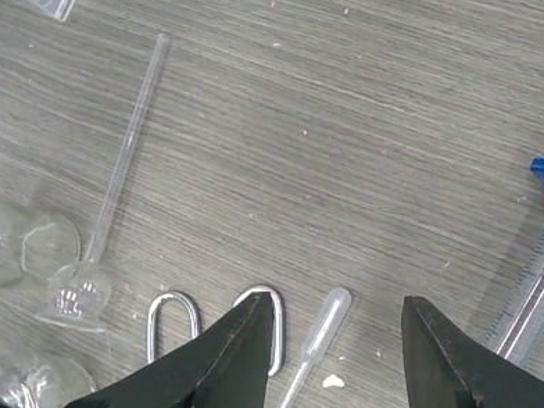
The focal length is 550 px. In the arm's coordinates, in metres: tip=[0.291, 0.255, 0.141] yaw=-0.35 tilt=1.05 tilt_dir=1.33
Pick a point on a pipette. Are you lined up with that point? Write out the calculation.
Pipette: at (337, 304)
Spot straight below the gripper: (390, 320)
Gap right in the picture ≈ -0.025 m
Gap up in the picture ≈ 0.008 m
Picture right, in the arm's axes = (cos(yaw), sin(yaw)) = (cos(-0.35), sin(-0.35)) = (0.939, -0.343)
Picture up, in the arm's axes = (-sin(yaw), cos(yaw)) = (0.343, 0.939)
Move = gap right * picture right + gap up * picture up = -0.025 * (0.939, -0.343) + 0.008 * (0.343, 0.939) = (-0.021, 0.016) m
New position = tip + move = (0.291, 0.255) + (-0.021, 0.016) = (0.270, 0.271) m
Length of the move = sqrt((-0.021)^2 + 0.016^2) = 0.026 m
Lined up (within 0.02 m)? 0.026 >= 0.02, so no
